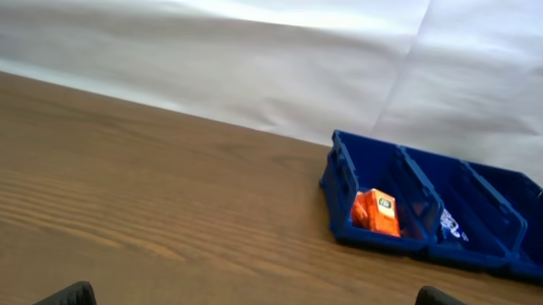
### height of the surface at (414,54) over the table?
188 mm

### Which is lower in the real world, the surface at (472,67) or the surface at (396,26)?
The surface at (472,67)

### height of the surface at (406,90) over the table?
133 mm

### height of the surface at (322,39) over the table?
177 mm

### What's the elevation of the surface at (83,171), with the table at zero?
0 mm

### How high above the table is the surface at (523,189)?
70 mm

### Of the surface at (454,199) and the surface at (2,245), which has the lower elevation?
The surface at (2,245)

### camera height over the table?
247 mm

